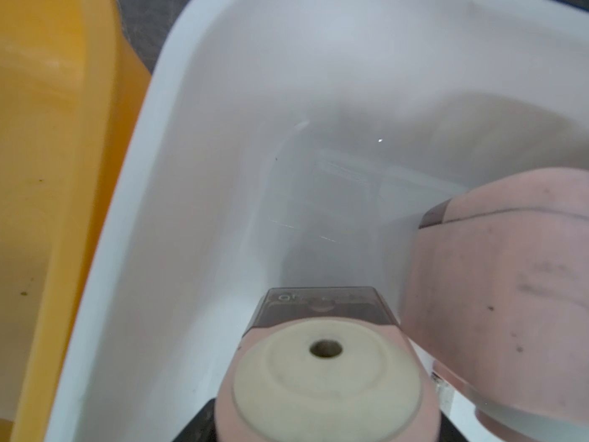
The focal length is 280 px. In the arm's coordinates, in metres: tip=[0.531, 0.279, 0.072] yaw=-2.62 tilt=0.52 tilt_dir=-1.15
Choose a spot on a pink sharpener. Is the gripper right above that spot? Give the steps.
Pink sharpener: at (325, 393)
Going straight down, the gripper lands at: (315, 361)
Error right in the picture: about 0.000 m
Error up in the picture: about 0.017 m (measured in the arm's xy plane; from this camera angle, the point appears below the landing spot)
Picture right, in the arm's axes = (cos(yaw), sin(yaw)) = (cos(-2.62), sin(-2.62)) = (-0.867, -0.498)
Picture up, in the arm's axes = (-sin(yaw), cos(yaw)) = (0.498, -0.867)
Move = error right * picture right + error up * picture up = 0.000 * (-0.867, -0.498) + 0.017 * (0.498, -0.867) = (0.008, -0.015) m
Goal = tip + move = (0.531, 0.279) + (0.008, -0.015) = (0.539, 0.264) m
Length of the move = sqrt(0.008^2 + (-0.015)^2) = 0.017 m
Lined up (within 0.02 m)? 0.017 < 0.02, so yes
